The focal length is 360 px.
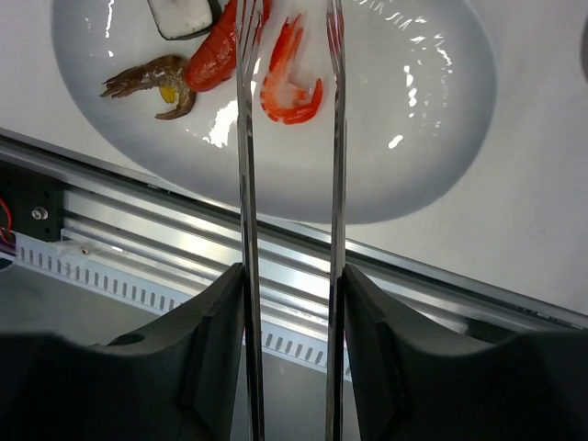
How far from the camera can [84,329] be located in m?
0.412

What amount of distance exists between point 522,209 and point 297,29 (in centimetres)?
22.1

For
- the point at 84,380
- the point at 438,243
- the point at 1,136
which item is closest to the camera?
the point at 84,380

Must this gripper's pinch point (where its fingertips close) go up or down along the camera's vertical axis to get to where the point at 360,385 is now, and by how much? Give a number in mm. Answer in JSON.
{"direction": "down", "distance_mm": 30}

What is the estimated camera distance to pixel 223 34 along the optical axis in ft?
0.798

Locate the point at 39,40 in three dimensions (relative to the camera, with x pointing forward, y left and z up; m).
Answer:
(0.295, 0.214, 0.152)

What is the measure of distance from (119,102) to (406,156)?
23.0 centimetres

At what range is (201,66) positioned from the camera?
0.254 m

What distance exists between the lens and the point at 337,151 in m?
0.280

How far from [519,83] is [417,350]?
0.264m

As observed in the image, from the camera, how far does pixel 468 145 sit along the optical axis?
9.68 inches

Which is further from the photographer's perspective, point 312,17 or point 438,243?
point 438,243

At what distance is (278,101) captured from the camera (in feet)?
0.882

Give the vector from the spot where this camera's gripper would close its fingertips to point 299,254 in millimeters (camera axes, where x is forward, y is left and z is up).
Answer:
(185, -4, -9)

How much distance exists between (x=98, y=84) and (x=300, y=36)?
0.528 feet

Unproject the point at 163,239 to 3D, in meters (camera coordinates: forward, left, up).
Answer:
(0.350, 0.130, -0.015)

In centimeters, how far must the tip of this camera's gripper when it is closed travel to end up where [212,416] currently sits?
6.9

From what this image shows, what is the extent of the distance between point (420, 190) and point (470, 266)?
0.097 meters

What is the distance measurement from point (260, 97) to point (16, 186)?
10.31 inches

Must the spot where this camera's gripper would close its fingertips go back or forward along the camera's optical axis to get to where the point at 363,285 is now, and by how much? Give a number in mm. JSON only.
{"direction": "back", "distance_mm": 33}

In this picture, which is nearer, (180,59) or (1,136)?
(180,59)

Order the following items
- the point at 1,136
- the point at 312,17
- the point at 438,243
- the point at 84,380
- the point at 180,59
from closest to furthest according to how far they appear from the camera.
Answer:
the point at 84,380 < the point at 312,17 < the point at 180,59 < the point at 438,243 < the point at 1,136

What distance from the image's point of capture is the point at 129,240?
1.172 ft

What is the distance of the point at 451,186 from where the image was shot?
25.1 cm

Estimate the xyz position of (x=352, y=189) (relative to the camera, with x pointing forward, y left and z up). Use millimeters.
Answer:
(287, -44, 28)

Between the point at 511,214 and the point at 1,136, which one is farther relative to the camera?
the point at 1,136

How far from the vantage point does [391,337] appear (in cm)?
7.7
